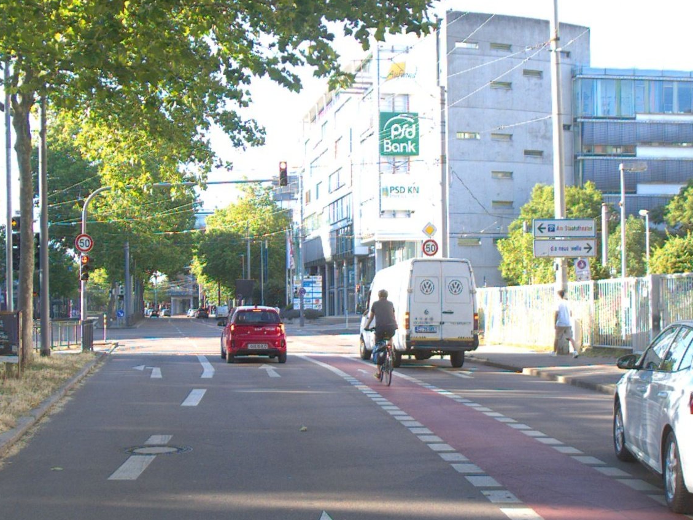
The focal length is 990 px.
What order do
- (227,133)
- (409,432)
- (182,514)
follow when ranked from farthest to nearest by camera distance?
(227,133), (409,432), (182,514)

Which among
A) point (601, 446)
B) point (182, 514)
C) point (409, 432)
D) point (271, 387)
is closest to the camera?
point (182, 514)

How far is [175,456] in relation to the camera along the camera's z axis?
9.84 metres

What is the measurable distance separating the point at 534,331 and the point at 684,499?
85.6 ft

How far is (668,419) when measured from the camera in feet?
25.6

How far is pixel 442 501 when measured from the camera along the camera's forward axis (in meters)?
7.61

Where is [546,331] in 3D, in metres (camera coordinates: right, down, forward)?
(6.46, 2.19, 32.23)

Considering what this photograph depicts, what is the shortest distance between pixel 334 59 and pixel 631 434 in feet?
17.7

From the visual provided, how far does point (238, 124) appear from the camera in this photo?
20930mm

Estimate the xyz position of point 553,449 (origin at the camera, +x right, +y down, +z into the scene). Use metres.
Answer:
(2.21, 1.92, 10.61)

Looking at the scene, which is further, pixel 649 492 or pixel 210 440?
pixel 210 440

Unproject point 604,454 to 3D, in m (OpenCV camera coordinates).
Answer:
(2.68, 1.92, 10.34)

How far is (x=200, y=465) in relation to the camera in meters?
9.25

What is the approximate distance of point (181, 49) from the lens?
10.5 metres

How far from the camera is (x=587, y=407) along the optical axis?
1521cm

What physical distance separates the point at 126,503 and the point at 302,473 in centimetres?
196

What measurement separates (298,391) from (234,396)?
4.49 ft

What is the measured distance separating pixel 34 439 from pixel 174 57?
4.36 metres

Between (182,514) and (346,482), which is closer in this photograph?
(182,514)

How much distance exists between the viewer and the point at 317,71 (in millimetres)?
12838

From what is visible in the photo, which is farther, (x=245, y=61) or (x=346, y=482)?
(x=245, y=61)

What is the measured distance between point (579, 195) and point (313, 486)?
75039 millimetres

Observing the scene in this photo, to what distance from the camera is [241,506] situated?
740cm
